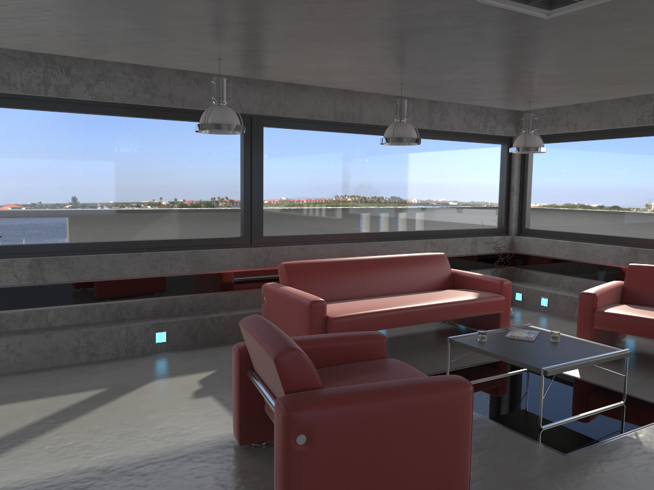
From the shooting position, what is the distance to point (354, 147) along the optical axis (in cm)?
716

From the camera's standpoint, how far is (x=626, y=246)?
283 inches

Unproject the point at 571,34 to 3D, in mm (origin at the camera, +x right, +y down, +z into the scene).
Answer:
(1543, -1330, 3568)

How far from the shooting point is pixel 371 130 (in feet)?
23.6

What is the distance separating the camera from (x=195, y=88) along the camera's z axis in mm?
5903

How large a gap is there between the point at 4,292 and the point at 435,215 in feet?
17.5

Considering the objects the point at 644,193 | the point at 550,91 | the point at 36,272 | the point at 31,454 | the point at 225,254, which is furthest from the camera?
the point at 644,193

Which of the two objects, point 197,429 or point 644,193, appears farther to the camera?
point 644,193

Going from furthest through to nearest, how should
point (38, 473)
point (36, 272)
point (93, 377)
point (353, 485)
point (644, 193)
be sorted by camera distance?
point (644, 193)
point (36, 272)
point (93, 377)
point (38, 473)
point (353, 485)

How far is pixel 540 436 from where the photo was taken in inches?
151

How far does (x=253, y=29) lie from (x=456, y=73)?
6.63 ft

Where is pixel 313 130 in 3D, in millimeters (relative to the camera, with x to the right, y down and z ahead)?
(-158, -1384, 6837)

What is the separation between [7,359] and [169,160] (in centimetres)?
243

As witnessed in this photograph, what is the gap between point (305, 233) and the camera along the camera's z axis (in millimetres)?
6916

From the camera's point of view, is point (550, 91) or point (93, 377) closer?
point (93, 377)

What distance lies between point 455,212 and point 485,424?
4563mm

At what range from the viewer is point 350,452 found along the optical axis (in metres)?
2.68

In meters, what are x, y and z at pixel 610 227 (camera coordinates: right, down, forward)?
(3.73, -0.23, 7.45)

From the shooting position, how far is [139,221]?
5.88 m

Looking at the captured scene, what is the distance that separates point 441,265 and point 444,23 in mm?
3814

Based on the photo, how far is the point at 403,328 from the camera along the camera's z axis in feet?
22.2

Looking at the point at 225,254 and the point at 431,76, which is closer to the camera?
the point at 431,76

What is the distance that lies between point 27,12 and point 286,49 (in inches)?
64.7
